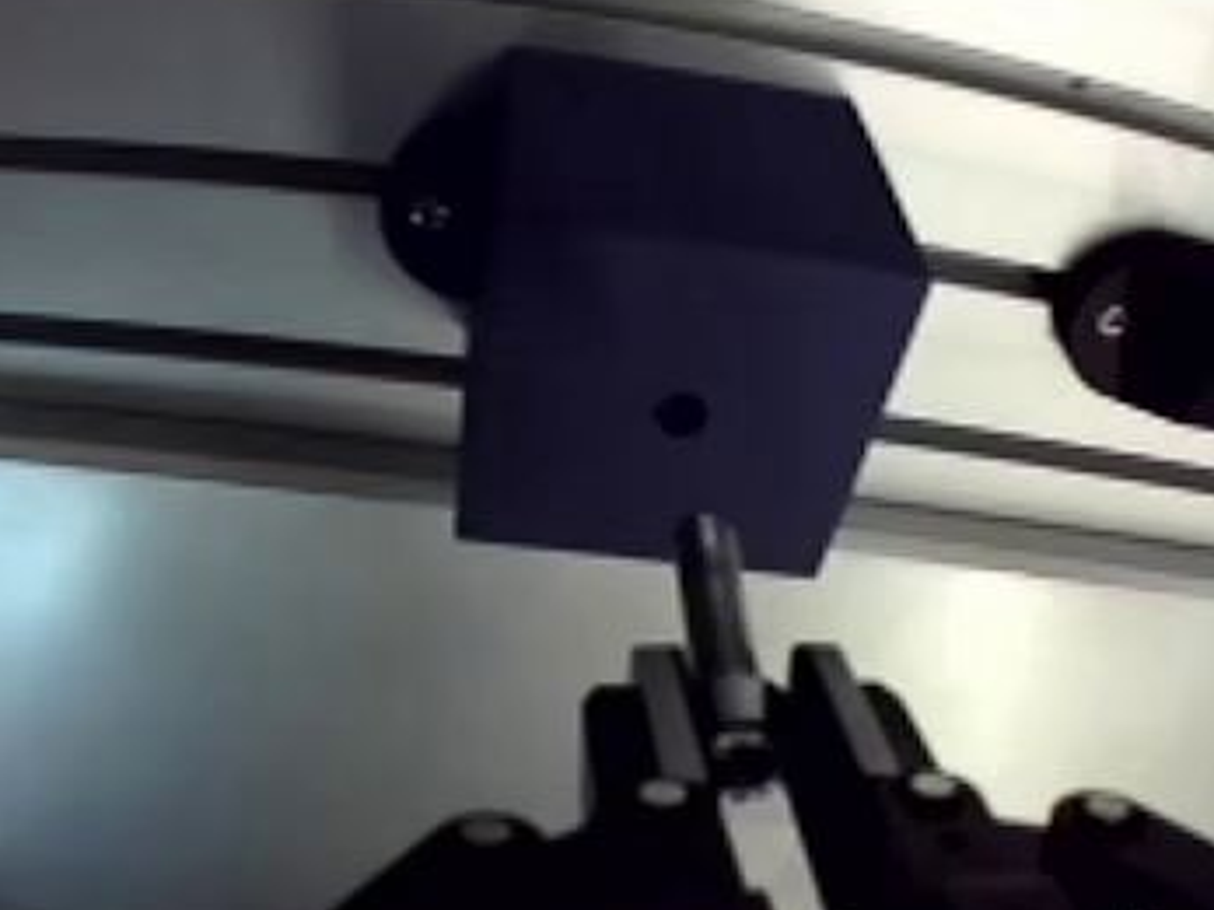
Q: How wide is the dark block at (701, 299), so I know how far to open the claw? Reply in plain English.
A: Maybe 7.5 cm.
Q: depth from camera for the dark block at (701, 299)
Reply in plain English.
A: Its depth is about 22.3 cm.
